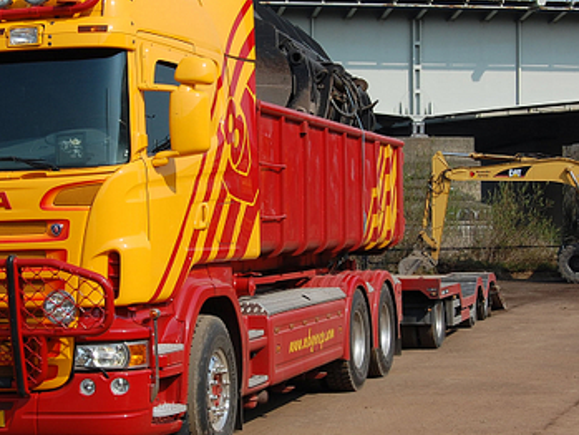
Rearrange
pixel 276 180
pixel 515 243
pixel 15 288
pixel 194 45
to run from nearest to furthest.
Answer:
pixel 15 288, pixel 194 45, pixel 276 180, pixel 515 243

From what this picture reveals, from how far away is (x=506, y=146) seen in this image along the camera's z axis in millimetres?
48728

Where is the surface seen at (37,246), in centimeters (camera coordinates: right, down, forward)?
(-170, 20, 679)

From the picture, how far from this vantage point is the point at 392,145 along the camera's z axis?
14.8 meters

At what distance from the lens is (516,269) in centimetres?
3371

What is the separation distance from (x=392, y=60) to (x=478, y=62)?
10.2ft

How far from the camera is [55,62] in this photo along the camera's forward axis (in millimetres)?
7104

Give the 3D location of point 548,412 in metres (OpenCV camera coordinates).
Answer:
(2.53, 1.91, 10.10)

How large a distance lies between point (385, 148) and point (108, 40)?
7774mm

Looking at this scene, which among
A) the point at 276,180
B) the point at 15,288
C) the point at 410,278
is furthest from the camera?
the point at 410,278

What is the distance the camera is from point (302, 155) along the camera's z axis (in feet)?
35.2

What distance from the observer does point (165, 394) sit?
7331 mm

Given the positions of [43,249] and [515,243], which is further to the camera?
[515,243]

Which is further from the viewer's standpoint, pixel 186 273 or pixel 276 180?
pixel 276 180

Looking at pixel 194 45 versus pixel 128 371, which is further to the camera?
pixel 194 45

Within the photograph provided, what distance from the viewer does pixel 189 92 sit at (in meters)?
7.22

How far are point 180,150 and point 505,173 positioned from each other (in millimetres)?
23755

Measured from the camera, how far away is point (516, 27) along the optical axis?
36.2m

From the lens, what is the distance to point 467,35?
1425 inches

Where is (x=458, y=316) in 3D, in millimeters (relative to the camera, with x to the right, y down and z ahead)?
(2849, 1665, 17303)

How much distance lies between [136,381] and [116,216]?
1125 millimetres

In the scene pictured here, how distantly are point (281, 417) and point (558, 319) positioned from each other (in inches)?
449

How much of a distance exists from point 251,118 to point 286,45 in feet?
7.89
